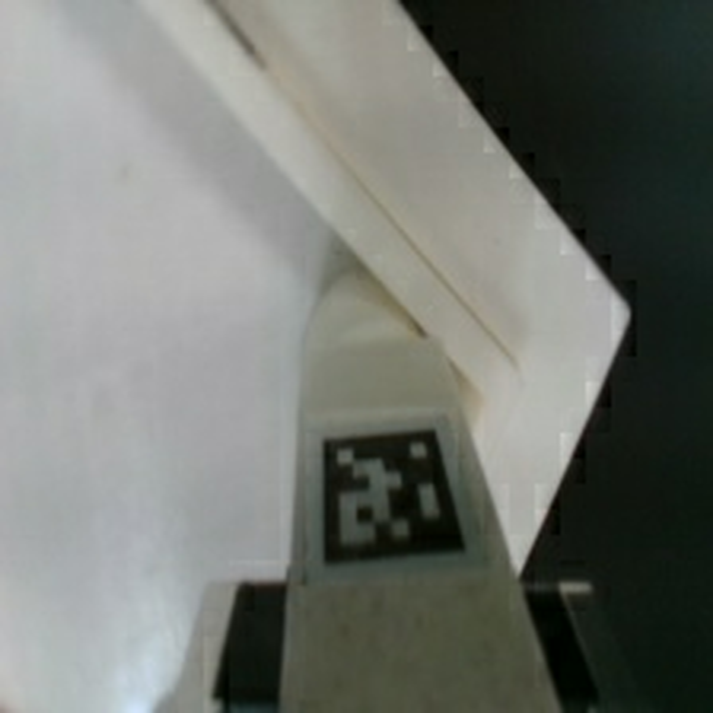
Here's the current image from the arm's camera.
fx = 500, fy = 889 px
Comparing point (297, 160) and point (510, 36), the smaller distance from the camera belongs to point (297, 160).
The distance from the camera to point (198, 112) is 12.4 cm.
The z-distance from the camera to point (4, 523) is 13.7 cm.
